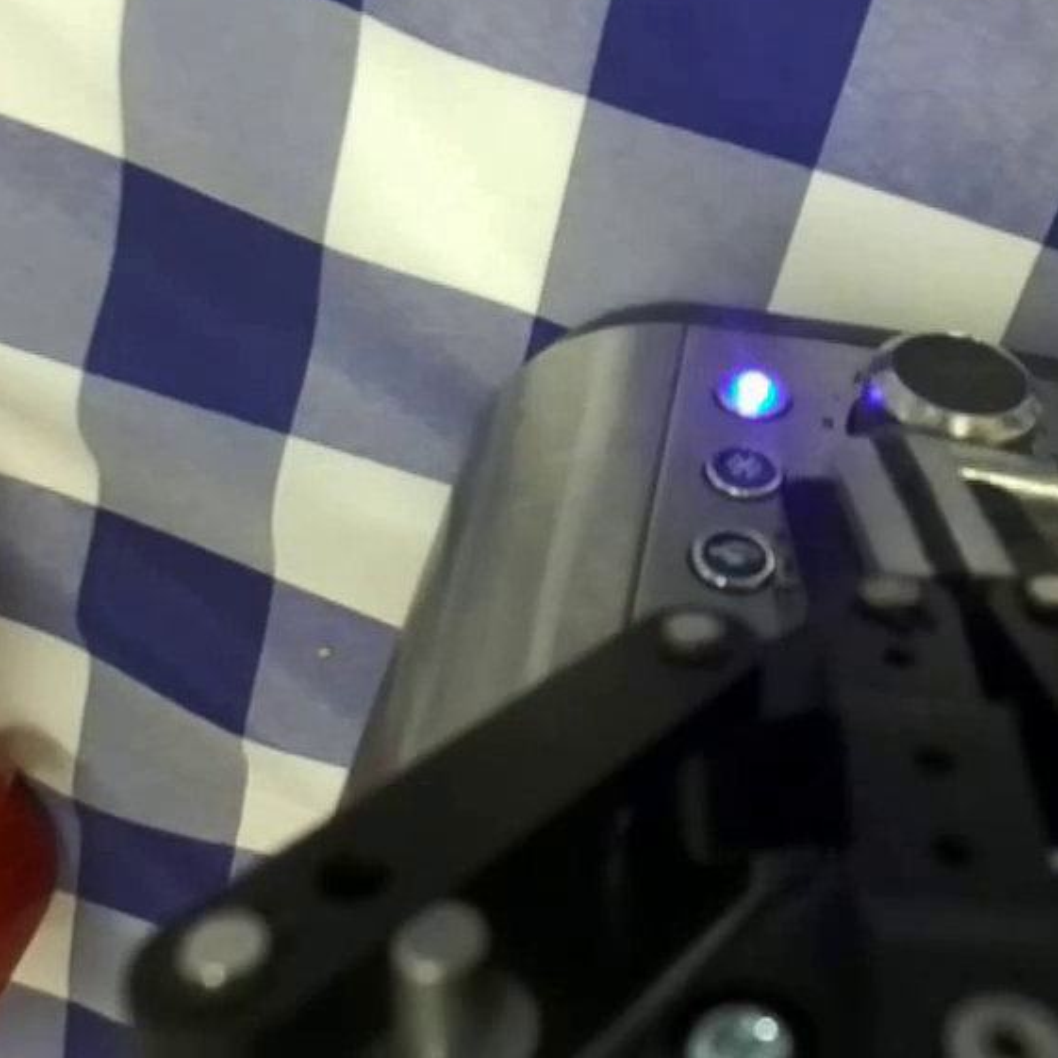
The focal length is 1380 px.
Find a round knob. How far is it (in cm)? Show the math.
Location: (951, 391)
Edge pixels: (869, 366), (1039, 406)
Span in the image = √((1039 − 869)² + (406 − 366)²) = 175 px
Real span ≈ 2.3 cm
Depth = focal length × real span ÷ span in the image = 1380 × 2.3 ÷ 175 = 18.1 cm
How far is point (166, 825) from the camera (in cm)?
33.3
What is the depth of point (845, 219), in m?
0.232
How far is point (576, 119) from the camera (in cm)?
23.1
